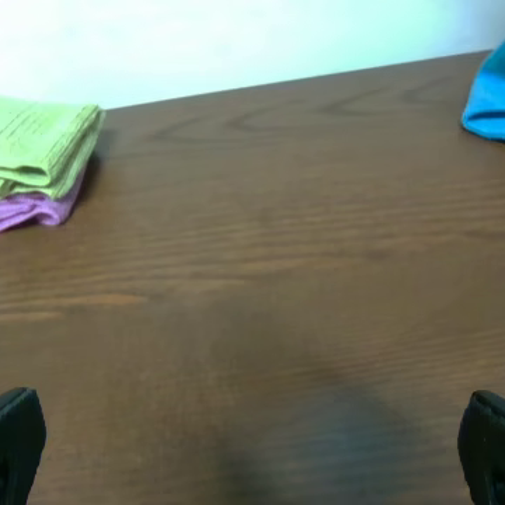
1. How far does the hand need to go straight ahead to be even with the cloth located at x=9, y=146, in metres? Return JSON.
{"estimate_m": 0.322}
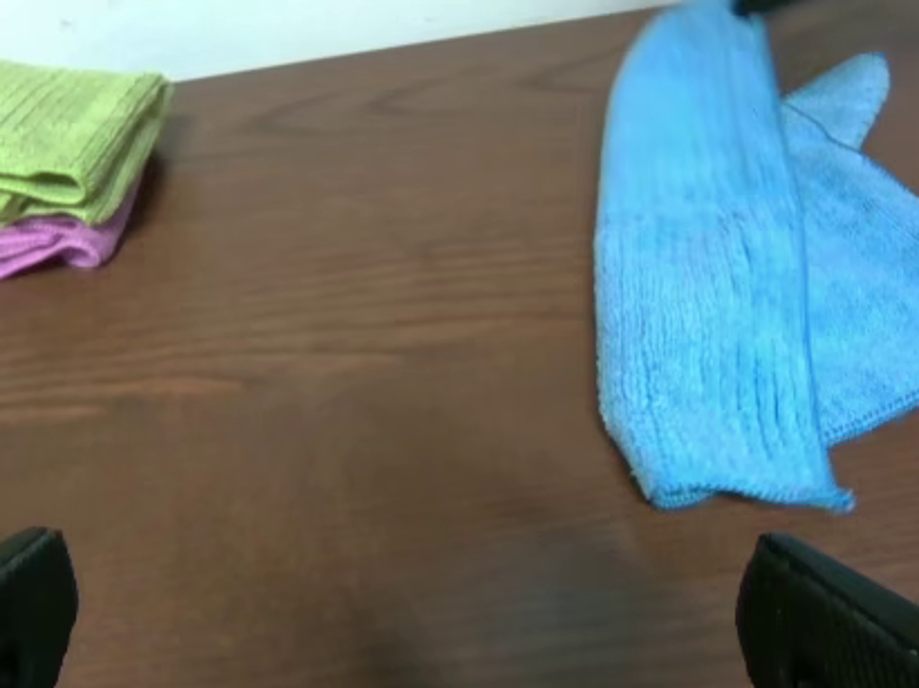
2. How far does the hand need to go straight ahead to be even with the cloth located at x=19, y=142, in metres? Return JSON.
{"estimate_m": 0.321}
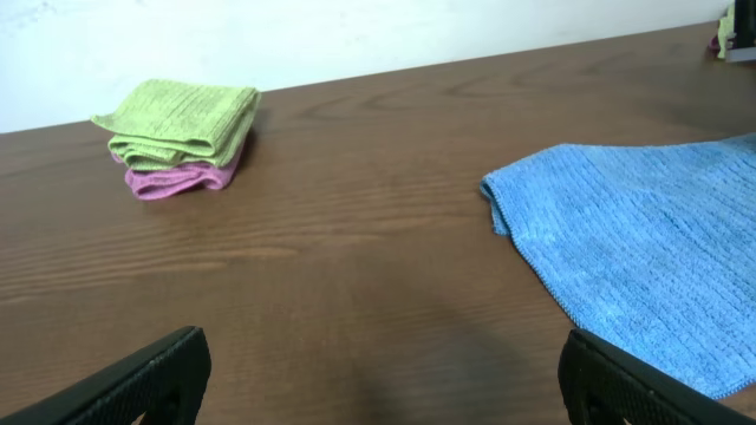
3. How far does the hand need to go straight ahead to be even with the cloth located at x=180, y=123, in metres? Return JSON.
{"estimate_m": 0.321}
